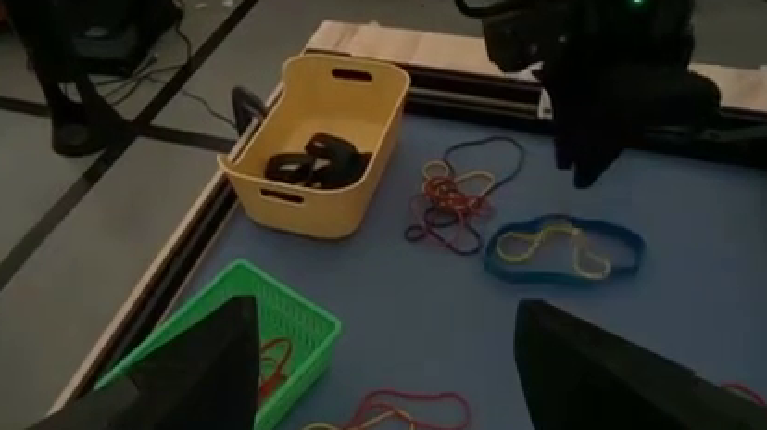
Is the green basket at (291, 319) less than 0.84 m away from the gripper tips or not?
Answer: Yes.
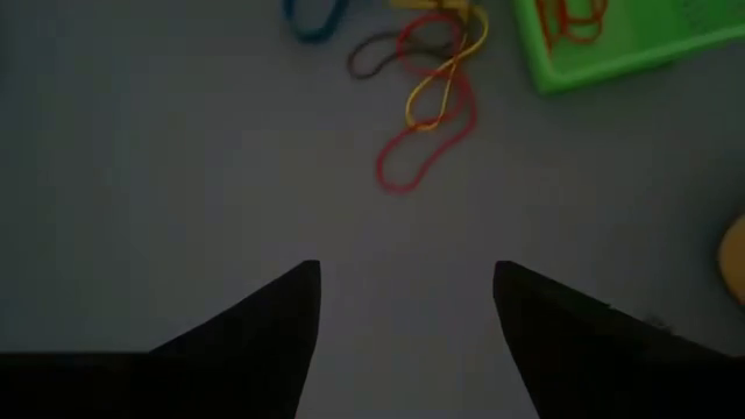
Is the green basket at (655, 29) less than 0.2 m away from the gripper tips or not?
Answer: No.
